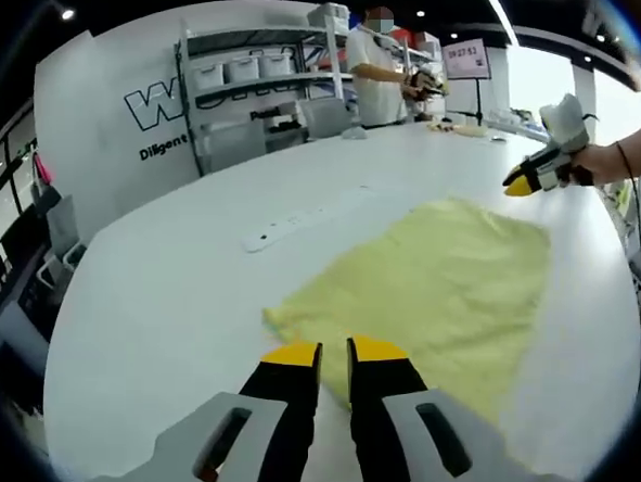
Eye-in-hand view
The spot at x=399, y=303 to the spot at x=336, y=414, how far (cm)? ~11.4 centimeters
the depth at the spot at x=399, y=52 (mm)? ~2554 millimeters
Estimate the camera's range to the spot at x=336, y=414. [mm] ~128 millimeters
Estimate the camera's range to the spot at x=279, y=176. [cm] ~59.2 centimeters
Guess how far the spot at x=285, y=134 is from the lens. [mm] ~2002 millimeters
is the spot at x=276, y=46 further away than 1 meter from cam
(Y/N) Y
